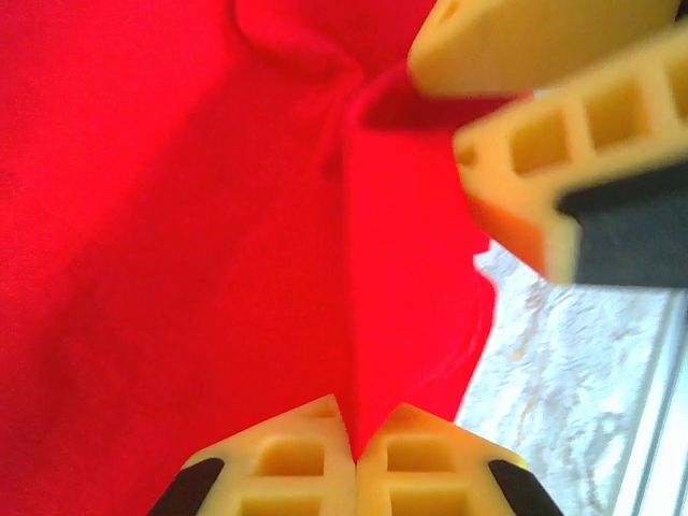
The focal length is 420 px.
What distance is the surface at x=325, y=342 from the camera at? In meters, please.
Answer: I'd say 0.165 meters.
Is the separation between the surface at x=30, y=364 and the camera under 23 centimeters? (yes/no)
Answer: Yes
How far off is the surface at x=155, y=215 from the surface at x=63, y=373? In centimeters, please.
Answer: About 5.8 centimeters apart.
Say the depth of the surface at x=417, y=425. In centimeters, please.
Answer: 7.5 centimeters or so.
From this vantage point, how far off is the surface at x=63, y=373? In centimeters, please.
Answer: Its depth is about 13.0 centimeters.
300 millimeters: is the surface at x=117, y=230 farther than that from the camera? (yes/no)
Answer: No
